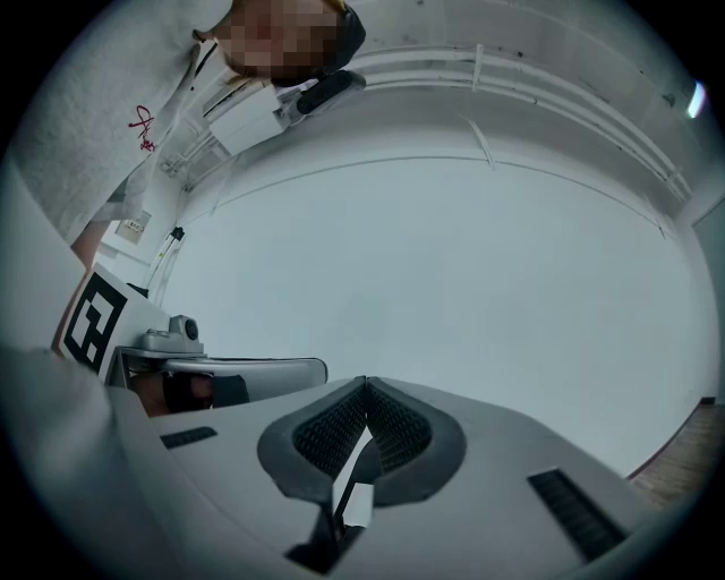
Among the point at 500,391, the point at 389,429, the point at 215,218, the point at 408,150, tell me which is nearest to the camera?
the point at 389,429

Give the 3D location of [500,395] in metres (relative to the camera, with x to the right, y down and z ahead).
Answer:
(0.467, 0.358, 0.446)

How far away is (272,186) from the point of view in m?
1.107

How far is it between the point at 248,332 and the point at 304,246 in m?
0.529

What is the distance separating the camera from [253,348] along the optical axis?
73.8cm

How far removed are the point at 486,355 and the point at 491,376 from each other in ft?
0.255

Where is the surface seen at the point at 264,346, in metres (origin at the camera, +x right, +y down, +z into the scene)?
(-0.475, 0.255, 0.725)

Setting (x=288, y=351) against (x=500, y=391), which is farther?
(x=288, y=351)

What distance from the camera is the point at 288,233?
2.919ft

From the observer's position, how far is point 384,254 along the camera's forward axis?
2.328ft

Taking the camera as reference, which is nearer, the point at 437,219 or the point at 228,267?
the point at 437,219

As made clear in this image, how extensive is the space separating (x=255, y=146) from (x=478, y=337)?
2920 mm

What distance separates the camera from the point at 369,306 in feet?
2.163

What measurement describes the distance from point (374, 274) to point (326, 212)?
46.7 centimetres

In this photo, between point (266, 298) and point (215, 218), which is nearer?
point (266, 298)

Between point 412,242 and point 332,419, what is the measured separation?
0.714m

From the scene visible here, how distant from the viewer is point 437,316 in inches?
23.11

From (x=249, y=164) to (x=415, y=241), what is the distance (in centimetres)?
202.5

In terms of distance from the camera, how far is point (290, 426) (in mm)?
51

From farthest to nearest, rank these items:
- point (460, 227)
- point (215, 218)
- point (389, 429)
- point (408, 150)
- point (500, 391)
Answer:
point (215, 218)
point (408, 150)
point (460, 227)
point (500, 391)
point (389, 429)

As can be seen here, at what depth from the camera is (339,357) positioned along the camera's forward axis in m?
0.628

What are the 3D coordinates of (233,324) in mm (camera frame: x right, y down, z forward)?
(-730, 181, 813)

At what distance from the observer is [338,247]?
77.5cm
